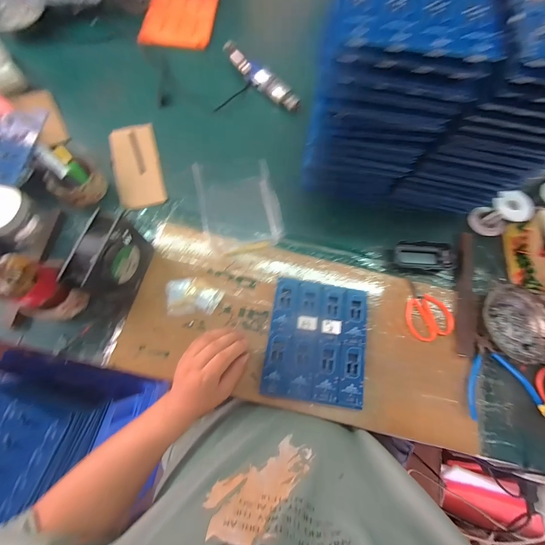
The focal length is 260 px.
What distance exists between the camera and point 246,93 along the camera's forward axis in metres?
0.617

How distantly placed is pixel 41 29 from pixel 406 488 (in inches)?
44.71

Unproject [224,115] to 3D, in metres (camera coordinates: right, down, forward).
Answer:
(-0.114, -0.373, 0.622)

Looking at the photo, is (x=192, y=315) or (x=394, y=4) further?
(x=192, y=315)

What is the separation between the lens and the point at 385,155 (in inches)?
16.00

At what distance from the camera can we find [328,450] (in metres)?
0.363

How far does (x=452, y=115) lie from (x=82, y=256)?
522mm

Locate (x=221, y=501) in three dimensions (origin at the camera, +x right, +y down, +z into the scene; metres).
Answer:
(-0.050, 0.221, 0.261)

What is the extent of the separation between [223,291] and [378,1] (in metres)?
0.426

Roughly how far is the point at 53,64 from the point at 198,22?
37.5cm

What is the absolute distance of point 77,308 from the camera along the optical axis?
0.444m

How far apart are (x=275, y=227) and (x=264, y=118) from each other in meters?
0.297

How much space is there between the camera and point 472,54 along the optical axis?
0.259m

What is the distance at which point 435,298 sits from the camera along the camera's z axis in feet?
1.606

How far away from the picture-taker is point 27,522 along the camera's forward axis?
294mm

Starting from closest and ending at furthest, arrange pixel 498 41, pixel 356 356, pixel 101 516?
pixel 498 41 < pixel 101 516 < pixel 356 356

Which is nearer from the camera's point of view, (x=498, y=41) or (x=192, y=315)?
(x=498, y=41)

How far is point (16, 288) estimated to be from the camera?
0.350 metres

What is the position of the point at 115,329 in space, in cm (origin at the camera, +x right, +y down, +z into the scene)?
(-26.3, 9.4, 44.6)

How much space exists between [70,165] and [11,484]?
56.2 cm

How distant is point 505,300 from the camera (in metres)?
0.492

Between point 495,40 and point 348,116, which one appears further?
point 348,116

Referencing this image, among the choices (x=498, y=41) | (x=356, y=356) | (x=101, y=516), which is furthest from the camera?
(x=356, y=356)
